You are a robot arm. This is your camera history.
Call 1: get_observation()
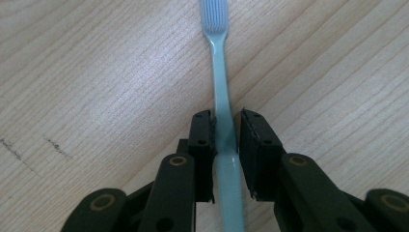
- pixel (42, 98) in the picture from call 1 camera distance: 4 in.
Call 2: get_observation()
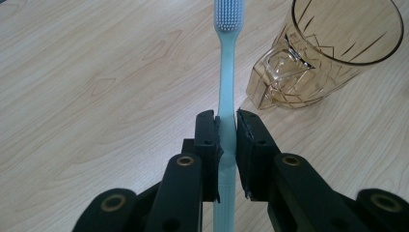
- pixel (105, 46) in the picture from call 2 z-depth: 10 in.
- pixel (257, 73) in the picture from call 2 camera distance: 6 in.
